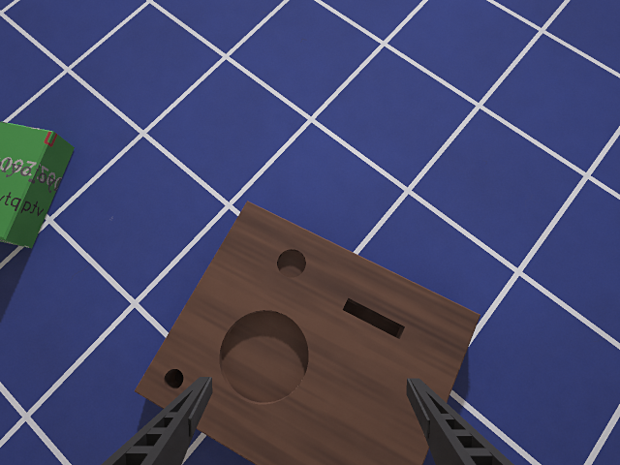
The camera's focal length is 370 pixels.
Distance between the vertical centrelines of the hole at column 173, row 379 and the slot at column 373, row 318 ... 3.2 in
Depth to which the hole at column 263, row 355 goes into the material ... 0.2 in
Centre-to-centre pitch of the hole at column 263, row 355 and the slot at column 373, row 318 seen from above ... 1.8 in
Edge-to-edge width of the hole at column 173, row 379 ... 0.3 in
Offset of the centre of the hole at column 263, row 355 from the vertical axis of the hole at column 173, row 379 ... 1.4 in
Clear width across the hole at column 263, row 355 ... 1.4 in
